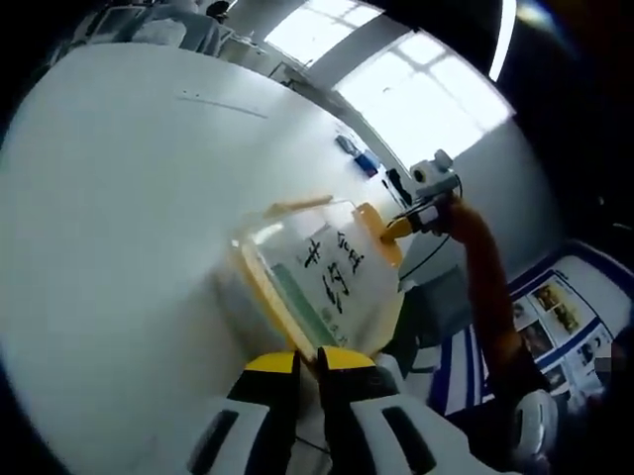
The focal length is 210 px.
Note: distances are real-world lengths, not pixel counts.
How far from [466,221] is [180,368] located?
0.54 meters

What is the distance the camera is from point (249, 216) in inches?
12.64

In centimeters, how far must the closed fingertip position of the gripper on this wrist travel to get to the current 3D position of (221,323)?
13.6

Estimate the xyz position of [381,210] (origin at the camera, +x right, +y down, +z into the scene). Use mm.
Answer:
(302, -193, 888)

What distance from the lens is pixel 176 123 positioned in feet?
0.95

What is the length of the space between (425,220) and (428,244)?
6.766 ft

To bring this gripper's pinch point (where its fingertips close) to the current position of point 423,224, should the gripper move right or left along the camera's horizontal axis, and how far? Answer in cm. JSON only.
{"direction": "right", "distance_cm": 21.7}

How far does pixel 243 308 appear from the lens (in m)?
0.24

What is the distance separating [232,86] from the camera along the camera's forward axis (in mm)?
544

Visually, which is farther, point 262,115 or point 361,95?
point 361,95

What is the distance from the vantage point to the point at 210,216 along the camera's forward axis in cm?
26.8

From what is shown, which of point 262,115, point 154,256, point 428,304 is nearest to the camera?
point 154,256

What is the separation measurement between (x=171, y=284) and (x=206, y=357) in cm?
8.7

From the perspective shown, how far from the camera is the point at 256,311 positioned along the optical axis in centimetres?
24.9

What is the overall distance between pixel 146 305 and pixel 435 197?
516 mm

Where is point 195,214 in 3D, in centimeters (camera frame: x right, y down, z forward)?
(-16.2, -5.4, 25.1)

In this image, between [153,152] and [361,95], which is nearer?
[153,152]

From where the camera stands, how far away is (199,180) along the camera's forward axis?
0.916 feet

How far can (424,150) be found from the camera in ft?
6.25

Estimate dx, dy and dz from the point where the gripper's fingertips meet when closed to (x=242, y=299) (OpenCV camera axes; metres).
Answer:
(-0.086, 0.006, 0.120)

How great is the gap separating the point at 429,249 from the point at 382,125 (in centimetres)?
156.8

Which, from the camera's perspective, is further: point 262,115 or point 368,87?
point 368,87

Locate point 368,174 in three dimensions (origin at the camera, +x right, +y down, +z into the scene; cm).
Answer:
(29.9, -43.8, 108.0)

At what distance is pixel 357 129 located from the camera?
2.16m

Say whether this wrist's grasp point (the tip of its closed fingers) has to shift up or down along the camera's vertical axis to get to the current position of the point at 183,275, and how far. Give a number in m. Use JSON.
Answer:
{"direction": "up", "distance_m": 0.025}

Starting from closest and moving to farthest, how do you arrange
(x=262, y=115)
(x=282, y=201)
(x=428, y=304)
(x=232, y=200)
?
(x=232, y=200) < (x=282, y=201) < (x=262, y=115) < (x=428, y=304)

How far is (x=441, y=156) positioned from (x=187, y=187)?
19.59 inches
